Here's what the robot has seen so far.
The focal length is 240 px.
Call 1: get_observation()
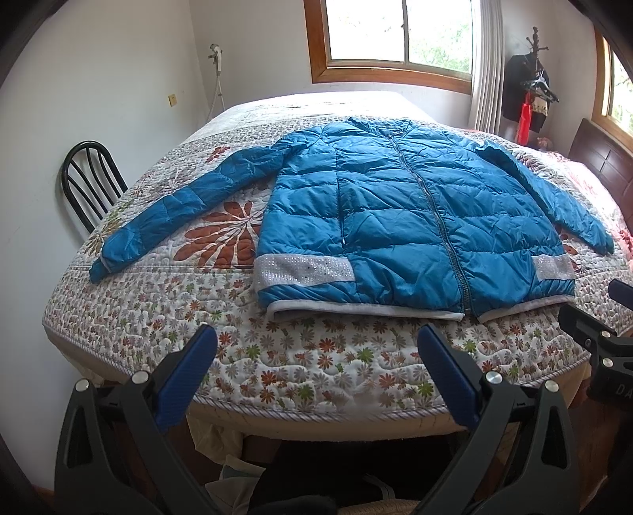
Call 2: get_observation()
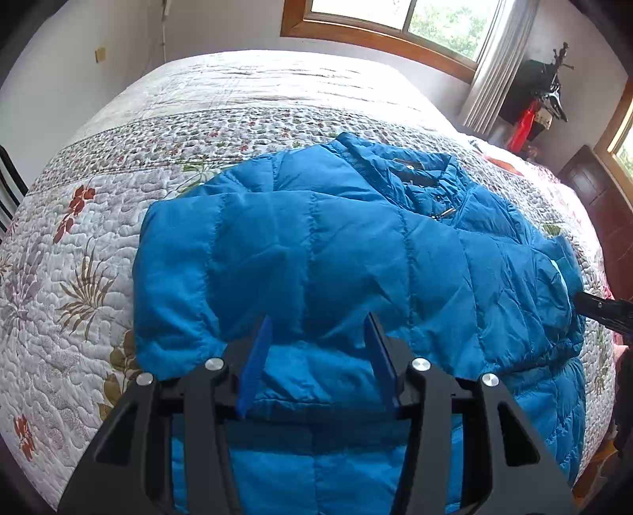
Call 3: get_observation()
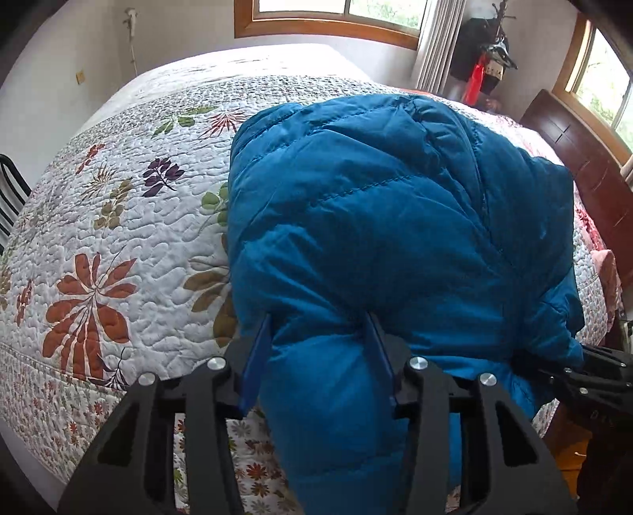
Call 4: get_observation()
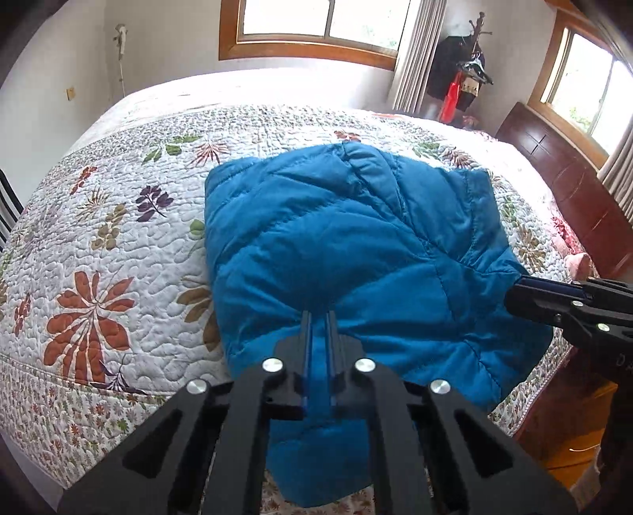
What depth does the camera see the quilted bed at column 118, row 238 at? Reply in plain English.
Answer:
The depth is 248 millimetres.
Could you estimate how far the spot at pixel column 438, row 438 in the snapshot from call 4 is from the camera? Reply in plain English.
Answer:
The depth is 48 millimetres.
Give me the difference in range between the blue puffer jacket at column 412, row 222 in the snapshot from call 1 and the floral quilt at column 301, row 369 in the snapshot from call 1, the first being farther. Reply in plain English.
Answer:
73 millimetres farther.
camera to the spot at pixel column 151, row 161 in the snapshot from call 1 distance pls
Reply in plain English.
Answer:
Its depth is about 1203 millimetres.
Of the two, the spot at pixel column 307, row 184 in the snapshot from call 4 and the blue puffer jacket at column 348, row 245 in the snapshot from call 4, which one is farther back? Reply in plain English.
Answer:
The spot at pixel column 307, row 184 in the snapshot from call 4 lies farther out.
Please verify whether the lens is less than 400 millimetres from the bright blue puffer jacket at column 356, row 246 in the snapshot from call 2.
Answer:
yes
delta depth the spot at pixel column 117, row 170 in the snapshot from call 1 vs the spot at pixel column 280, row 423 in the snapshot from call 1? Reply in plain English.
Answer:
688 millimetres farther.
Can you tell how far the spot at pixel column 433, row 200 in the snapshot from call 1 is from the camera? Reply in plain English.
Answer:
I'd estimate 301 millimetres.
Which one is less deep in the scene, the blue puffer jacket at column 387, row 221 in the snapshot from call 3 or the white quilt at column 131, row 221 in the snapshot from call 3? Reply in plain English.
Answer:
The blue puffer jacket is the nearer one.
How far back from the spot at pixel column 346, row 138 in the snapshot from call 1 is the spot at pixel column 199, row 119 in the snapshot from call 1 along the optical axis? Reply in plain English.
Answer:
My estimate is 1136 millimetres.
